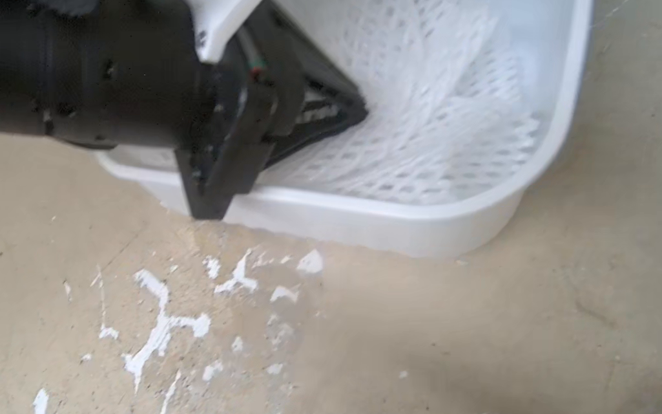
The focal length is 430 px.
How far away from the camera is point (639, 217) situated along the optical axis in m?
0.222

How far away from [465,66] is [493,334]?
0.130 meters

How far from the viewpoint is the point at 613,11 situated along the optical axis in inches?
11.09

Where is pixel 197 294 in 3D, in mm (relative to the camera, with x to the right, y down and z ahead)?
(-82, 50, 254)

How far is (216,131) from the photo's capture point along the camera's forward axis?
0.164m

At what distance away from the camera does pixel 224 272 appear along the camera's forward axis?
0.257 m

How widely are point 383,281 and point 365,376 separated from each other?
0.047m

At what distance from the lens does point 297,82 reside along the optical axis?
16.6 cm

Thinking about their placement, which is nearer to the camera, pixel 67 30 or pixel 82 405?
pixel 67 30

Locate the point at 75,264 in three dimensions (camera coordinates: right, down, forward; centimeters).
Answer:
(-18.5, 3.8, 28.8)

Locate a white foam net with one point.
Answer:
(436, 76)

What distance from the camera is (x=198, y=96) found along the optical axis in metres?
0.167

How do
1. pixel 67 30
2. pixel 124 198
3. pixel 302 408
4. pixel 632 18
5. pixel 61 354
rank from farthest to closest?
pixel 124 198 → pixel 632 18 → pixel 61 354 → pixel 302 408 → pixel 67 30

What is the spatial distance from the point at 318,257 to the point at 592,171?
13.9 centimetres

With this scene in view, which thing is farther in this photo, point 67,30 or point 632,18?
point 632,18

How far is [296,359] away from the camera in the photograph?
22.1 cm

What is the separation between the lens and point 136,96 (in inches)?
6.02

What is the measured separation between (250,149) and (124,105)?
1.87 inches
